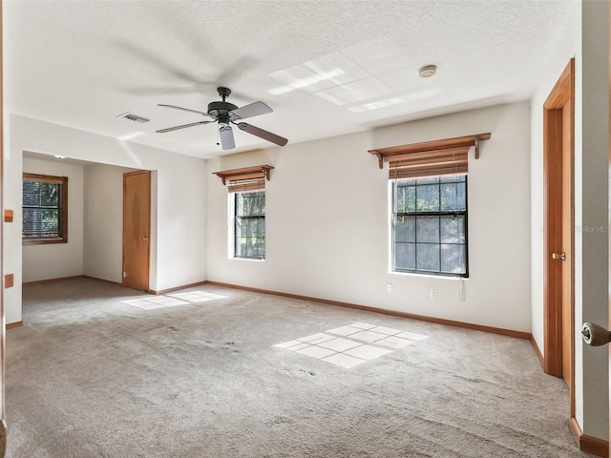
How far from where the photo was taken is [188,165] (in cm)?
628

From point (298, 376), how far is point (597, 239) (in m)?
2.19

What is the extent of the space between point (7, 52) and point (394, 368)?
3990 mm

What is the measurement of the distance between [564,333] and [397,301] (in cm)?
194

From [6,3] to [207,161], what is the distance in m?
4.63

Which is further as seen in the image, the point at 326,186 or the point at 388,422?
the point at 326,186

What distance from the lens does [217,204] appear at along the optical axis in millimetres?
6473

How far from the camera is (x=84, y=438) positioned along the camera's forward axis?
1.88m

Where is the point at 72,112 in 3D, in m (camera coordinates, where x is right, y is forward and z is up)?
(-2.77, 3.87, 1.39)

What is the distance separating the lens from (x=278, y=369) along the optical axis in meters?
2.77

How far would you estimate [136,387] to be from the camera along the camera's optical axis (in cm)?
246

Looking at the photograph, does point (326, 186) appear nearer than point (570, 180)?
No

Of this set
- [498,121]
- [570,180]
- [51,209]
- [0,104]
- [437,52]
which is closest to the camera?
[0,104]

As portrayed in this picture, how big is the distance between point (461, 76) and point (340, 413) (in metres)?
2.99

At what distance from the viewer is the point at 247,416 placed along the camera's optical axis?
2.10 m

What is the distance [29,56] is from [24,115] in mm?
1875

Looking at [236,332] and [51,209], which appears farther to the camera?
[51,209]

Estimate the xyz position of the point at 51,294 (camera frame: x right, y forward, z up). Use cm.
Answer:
(-449, 576, -115)

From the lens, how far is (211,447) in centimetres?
181

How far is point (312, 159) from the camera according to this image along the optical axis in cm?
514

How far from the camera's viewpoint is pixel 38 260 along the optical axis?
6.75m

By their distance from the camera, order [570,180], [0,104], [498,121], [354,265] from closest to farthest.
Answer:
[0,104], [570,180], [498,121], [354,265]

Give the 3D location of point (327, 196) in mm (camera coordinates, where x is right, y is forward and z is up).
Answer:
(341, 4965, 501)
